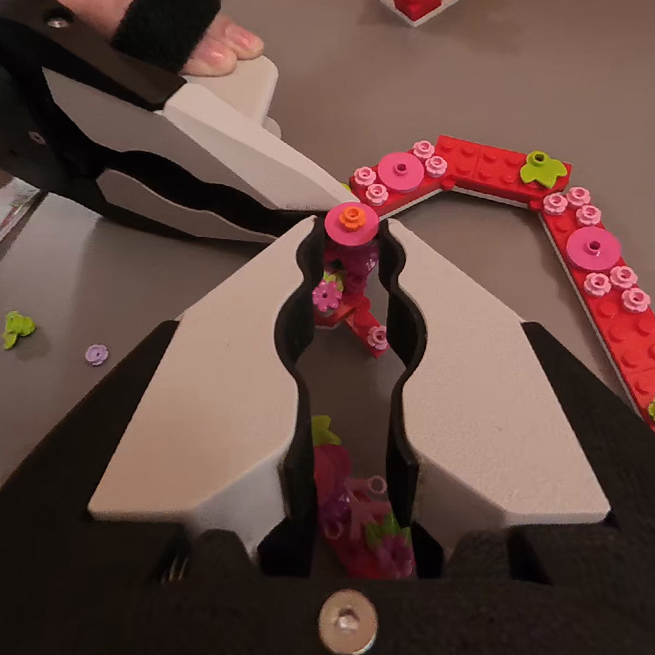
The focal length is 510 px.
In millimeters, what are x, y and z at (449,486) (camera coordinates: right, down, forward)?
(16, 20, 70)

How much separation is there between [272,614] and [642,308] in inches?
5.50

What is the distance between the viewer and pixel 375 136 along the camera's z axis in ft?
0.678

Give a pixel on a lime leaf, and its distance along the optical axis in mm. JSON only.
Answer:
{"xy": [17, 329], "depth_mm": 205}

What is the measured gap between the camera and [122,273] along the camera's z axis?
8.34 inches

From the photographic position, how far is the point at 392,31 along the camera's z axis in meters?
0.227

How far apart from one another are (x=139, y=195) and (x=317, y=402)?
0.102m

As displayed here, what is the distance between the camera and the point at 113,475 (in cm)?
7.3

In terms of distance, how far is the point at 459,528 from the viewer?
72 millimetres

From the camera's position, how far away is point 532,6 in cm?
21.2

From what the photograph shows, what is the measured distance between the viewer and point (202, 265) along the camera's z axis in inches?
8.01

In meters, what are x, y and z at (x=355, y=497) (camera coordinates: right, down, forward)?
(0.008, 0.047, 0.153)

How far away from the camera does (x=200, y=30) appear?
0.529 ft
